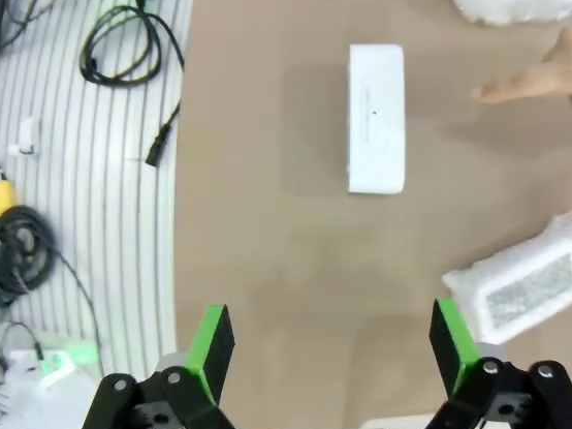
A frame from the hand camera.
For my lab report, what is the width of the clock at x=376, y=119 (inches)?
1.9 in.
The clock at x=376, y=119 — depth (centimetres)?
31.1 cm.
